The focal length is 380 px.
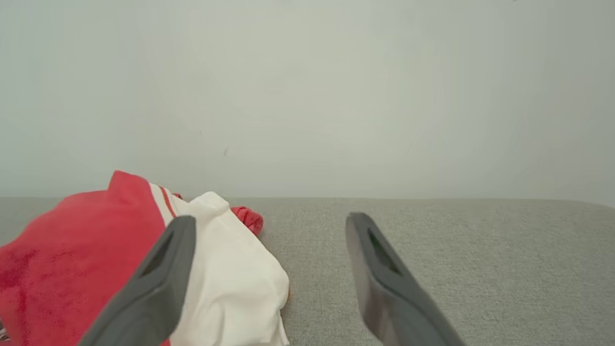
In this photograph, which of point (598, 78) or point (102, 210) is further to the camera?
point (598, 78)

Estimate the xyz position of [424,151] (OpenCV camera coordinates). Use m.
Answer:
(0.170, -0.030, 0.561)

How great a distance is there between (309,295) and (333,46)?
0.357 m

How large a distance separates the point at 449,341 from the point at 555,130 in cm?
57.5

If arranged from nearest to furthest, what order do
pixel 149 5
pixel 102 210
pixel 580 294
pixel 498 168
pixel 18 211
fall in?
1. pixel 102 210
2. pixel 580 294
3. pixel 18 211
4. pixel 149 5
5. pixel 498 168

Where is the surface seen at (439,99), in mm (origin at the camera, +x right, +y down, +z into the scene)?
(181, -99, 535)

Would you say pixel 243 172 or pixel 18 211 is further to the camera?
pixel 243 172

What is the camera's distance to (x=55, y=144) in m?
0.583

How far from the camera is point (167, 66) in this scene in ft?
1.756

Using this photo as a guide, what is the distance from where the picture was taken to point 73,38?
1.729 ft

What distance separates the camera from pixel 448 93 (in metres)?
0.531

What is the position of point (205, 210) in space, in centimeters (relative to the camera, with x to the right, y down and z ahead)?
(-7.1, 2.6, 25.8)

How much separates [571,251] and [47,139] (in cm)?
70.5

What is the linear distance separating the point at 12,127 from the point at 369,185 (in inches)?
22.64

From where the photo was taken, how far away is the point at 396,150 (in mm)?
562

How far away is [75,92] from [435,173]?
1.809ft

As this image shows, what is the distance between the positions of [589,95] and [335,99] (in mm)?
336

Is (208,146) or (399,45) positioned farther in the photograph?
(208,146)

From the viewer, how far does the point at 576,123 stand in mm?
534

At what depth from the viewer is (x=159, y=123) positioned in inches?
22.22

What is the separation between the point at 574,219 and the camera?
0.390 meters

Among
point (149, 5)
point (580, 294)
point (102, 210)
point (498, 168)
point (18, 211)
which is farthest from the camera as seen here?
point (498, 168)

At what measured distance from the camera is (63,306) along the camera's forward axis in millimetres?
147
